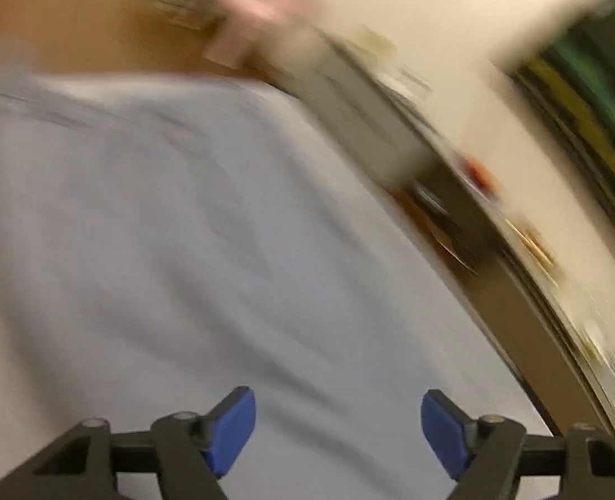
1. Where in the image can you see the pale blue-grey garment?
(158, 259)
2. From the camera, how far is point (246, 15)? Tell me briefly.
The z-distance from the camera to point (246, 15) is 1.65m.
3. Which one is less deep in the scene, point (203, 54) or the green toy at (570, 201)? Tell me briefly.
I can't answer that: there isn't a green toy in the photo.
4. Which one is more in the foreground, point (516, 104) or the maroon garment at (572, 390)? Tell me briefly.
I can't see the maroon garment here.
